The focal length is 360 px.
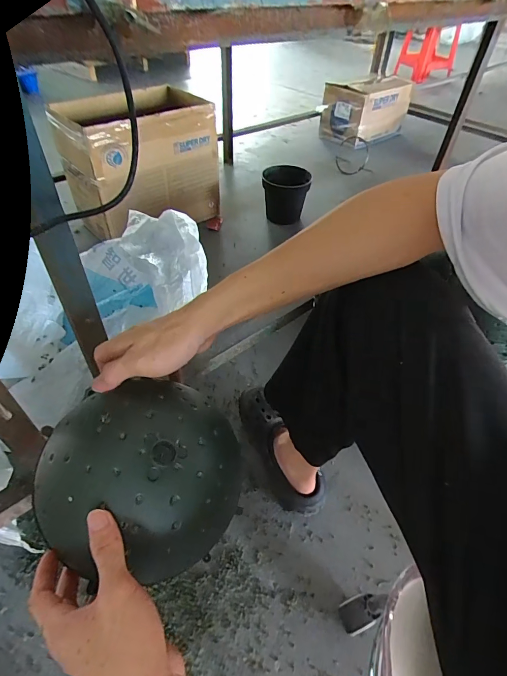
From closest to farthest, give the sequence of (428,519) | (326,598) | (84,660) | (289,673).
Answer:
(84,660) < (428,519) < (289,673) < (326,598)

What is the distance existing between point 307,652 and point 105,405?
0.532m

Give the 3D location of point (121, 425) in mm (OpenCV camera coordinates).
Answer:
(-119, 79, 326)

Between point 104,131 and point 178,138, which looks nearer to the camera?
point 104,131

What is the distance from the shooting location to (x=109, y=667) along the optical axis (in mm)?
228

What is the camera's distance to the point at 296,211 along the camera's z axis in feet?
4.918

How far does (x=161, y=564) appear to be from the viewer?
0.331 meters

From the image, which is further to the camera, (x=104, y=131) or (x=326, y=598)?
(x=104, y=131)

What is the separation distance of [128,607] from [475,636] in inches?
12.50

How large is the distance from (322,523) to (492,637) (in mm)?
384

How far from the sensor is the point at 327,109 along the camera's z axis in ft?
7.575

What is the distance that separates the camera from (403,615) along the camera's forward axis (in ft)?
1.435

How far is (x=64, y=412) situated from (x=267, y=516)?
1.368 feet

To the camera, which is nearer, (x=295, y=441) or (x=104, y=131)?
(x=295, y=441)

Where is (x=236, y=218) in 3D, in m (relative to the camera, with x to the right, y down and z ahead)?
(-0.070, -0.508, 1.550)

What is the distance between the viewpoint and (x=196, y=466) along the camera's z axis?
329mm

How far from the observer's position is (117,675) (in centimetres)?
22.5

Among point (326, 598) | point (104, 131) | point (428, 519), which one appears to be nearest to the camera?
point (428, 519)

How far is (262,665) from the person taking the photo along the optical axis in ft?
1.808

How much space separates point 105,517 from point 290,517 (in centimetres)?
49.4

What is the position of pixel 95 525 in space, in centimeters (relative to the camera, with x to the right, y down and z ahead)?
(-12.5, 14.8, 28.7)

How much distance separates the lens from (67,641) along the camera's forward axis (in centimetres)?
24.9

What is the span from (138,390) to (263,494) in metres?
0.471
